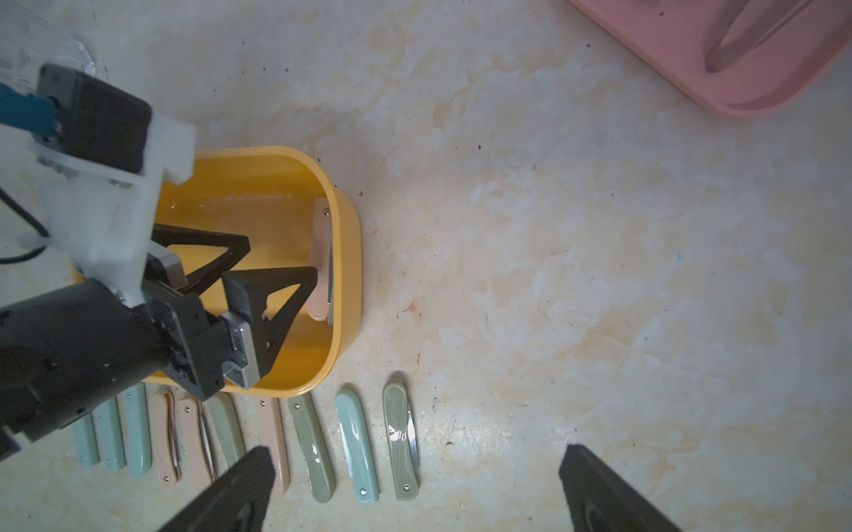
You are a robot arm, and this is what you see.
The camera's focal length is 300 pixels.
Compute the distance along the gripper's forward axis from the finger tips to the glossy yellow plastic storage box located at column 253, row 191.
21.2cm
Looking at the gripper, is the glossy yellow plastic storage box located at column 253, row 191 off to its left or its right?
left
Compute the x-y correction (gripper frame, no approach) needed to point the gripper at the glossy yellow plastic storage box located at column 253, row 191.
15.4cm to the left, 3.2cm up
